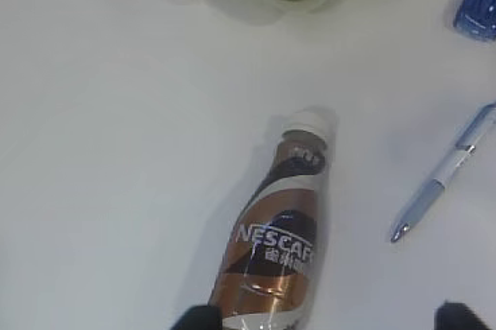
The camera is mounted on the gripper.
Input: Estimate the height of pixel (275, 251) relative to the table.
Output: ~0.057 meters.
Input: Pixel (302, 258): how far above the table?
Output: ~0.049 meters.
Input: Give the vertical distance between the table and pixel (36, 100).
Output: ~0.000 meters.
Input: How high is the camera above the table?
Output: ~0.457 meters.
